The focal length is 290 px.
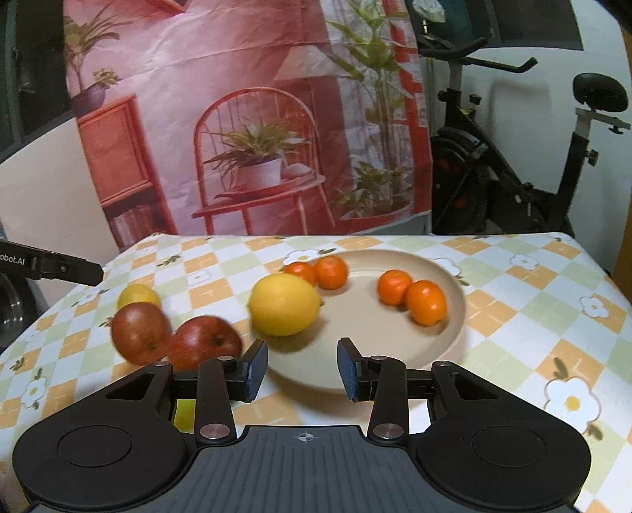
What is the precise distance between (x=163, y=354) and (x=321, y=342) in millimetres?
155

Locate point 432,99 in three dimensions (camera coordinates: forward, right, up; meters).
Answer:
(1.042, 0.576, 0.781)

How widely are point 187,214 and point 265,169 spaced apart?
292 mm

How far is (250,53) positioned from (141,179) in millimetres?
520

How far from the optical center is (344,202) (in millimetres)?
1067

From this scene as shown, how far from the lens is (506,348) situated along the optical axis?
199 millimetres

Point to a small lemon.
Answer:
[138,296]

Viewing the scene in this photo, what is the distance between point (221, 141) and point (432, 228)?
1.048 m

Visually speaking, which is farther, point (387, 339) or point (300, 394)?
point (387, 339)

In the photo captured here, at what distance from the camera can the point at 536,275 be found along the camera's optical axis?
26.7 cm

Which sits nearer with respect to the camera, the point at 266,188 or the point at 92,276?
the point at 92,276

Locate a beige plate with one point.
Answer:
(454, 328)

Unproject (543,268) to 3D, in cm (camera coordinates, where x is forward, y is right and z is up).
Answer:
(27.5, 30.0, 0.9)

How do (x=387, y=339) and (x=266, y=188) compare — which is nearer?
(x=387, y=339)

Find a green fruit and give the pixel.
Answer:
[184, 414]

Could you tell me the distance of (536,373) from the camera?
0.168m

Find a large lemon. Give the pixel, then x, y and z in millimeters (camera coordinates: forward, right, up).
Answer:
[283,305], at (243, -15, -24)

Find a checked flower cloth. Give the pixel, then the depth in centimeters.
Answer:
(553,316), 20.9 centimeters

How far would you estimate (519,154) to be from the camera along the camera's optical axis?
97.3 cm

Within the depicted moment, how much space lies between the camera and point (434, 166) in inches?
46.91

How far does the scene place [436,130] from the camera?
3.650 feet

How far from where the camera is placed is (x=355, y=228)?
113.4 cm
